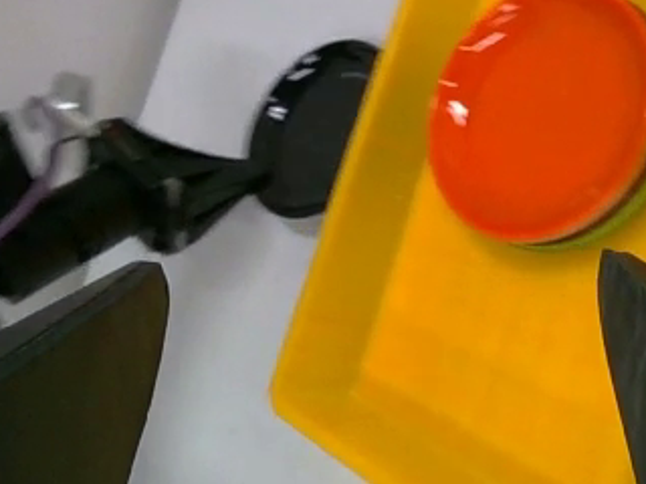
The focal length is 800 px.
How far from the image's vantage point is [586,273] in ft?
1.42

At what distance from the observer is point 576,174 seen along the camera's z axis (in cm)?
42.5

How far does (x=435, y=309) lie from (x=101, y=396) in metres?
0.40

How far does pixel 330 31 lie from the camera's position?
662 mm

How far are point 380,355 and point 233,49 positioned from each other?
14.70 inches

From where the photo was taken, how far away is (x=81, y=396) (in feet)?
0.39

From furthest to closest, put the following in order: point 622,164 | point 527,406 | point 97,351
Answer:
point 527,406 > point 622,164 > point 97,351

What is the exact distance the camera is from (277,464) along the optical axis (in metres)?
0.60

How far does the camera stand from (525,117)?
0.46 meters

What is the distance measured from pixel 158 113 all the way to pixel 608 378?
59.0 centimetres

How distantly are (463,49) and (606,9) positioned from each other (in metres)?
0.09

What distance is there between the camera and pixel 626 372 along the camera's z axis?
0.13 m

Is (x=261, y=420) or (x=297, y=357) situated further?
(x=261, y=420)

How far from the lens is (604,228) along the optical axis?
40.8 centimetres

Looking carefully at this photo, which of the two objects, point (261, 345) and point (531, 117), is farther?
point (261, 345)

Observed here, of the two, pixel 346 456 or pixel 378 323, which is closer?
pixel 346 456

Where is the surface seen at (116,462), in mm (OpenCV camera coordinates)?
(-32, 34, 131)

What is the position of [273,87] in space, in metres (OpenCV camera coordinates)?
(-0.039, -0.124, 0.640)

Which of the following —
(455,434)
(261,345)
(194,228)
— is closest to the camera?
(455,434)

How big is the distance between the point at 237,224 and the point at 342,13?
0.664 ft

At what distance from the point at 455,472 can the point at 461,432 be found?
2.7 cm

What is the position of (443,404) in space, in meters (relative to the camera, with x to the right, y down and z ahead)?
(0.074, 0.099, 0.492)

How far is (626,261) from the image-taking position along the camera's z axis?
0.13m
